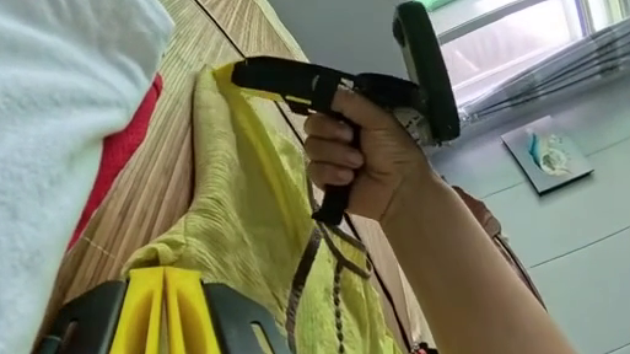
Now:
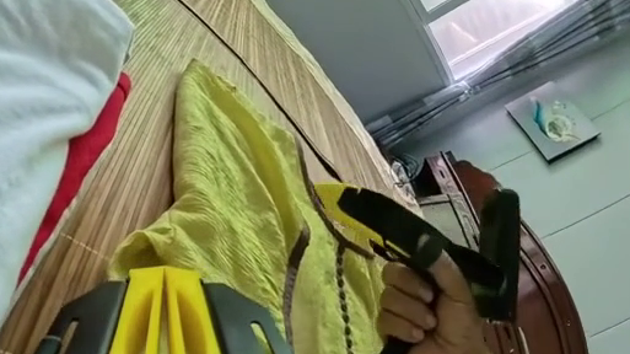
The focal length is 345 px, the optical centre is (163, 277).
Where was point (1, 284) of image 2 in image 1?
[38, 297]
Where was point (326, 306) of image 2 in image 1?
[323, 324]
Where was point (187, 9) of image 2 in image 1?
[205, 13]
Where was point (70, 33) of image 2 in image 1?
[111, 23]
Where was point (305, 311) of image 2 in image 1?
[306, 329]
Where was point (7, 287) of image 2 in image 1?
[43, 299]
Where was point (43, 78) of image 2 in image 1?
[82, 66]
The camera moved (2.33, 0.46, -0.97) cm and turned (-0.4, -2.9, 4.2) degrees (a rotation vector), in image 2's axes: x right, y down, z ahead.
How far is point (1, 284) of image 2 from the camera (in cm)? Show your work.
Same point in image 1: (38, 297)
Lens distortion: too large to triangulate
Depth by eye ≈ 11.2 cm
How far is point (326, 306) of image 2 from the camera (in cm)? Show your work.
Same point in image 1: (323, 324)
Lens distortion: too large to triangulate
Depth by eye ≈ 43.2 cm
